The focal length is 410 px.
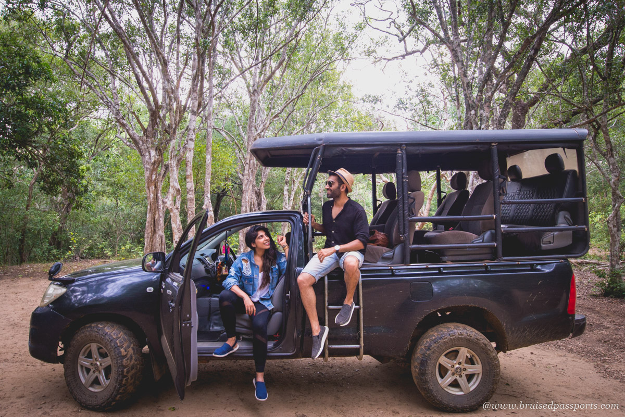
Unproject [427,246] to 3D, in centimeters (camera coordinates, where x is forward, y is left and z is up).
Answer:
(378, -105, -35)

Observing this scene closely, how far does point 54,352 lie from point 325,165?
11.2 feet

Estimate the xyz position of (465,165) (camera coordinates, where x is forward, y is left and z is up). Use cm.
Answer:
(571, -212, 59)

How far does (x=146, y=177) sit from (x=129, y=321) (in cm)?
983

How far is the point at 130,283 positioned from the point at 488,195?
4.01 metres

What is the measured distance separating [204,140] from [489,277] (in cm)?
1913

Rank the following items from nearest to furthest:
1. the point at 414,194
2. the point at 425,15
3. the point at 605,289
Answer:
1. the point at 414,194
2. the point at 605,289
3. the point at 425,15

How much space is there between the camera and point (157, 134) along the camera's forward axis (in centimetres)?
1287

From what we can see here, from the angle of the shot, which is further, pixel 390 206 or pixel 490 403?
pixel 390 206

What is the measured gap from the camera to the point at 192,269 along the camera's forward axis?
433 cm

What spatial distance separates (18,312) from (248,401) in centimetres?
635

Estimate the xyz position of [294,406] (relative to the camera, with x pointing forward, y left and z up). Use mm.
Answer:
(3955, 178, -1908)

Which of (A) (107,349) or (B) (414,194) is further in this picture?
(B) (414,194)

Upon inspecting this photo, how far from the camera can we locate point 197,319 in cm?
352

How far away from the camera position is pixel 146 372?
4.84 metres

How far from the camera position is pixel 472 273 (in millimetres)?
3852

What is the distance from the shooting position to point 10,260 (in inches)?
688

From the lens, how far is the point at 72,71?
1340 centimetres

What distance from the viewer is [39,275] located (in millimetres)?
12820

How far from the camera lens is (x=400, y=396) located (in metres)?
4.21

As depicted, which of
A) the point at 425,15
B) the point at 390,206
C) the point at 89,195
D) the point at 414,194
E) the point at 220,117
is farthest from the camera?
the point at 220,117

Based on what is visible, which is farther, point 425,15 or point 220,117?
point 220,117

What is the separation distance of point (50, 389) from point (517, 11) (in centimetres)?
1225
